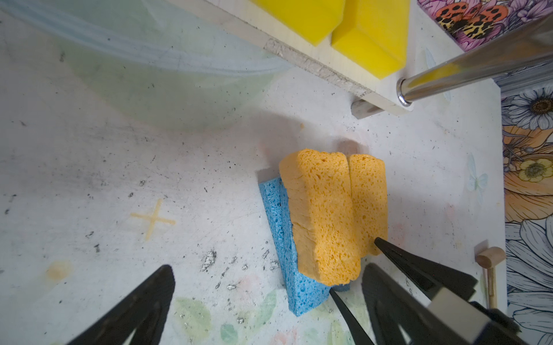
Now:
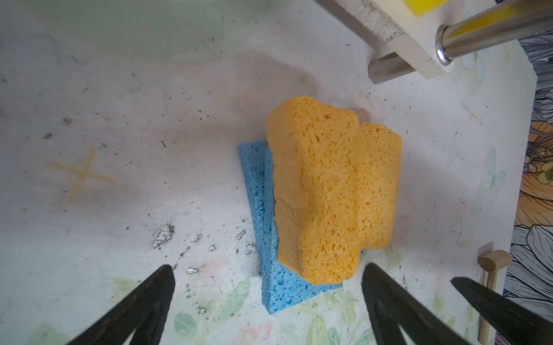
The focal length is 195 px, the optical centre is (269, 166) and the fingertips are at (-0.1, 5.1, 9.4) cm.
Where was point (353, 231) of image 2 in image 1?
[353, 241]
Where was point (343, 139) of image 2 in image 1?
[337, 173]
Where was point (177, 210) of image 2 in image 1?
[217, 239]
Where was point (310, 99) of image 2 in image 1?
[311, 150]
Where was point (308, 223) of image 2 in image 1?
[319, 239]
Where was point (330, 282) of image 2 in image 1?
[341, 282]
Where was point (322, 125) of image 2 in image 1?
[321, 167]
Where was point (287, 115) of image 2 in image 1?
[295, 164]
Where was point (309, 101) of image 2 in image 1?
[310, 152]
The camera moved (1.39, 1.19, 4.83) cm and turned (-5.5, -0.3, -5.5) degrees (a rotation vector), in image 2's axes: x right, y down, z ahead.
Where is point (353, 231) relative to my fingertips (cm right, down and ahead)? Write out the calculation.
In image 1: (353, 241)
Lens distortion: small
With the camera's turn undone = (353, 241) rotated by (5.5, 0.3, 5.5) degrees = (345, 228)
Disparity in x = 345 - 353 = -8 px, too small to triangulate
Estimated depth ≈ 13.3 cm
Right of the camera ≈ 5.7 cm
Down from the camera ≈ 4.2 cm
Offset = (right, down, depth) - fingertips = (5.7, 4.2, 13.3) - (-0.1, 5.1, 9.4) = (5.8, -0.9, 3.9) cm
Would the fingertips close on that exact spot? no
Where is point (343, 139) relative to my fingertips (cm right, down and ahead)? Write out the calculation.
In image 1: (337, 173)
Lens distortion: small, but non-square pixels can throw off triangulation
Estimated depth ≈ 12.8 cm
Right of the camera = (x - centre x) * depth / focal length = (343 - 269) * 12.8 / 195 = 4.9 cm
Down from the camera = (y - centre y) * depth / focal length = (139 - 166) * 12.8 / 195 = -1.8 cm
Offset = (right, down, depth) - fingertips = (4.9, -1.8, 12.8) - (-0.1, 5.1, 9.4) = (5.0, -6.9, 3.4) cm
Would the fingertips close on that exact spot? no
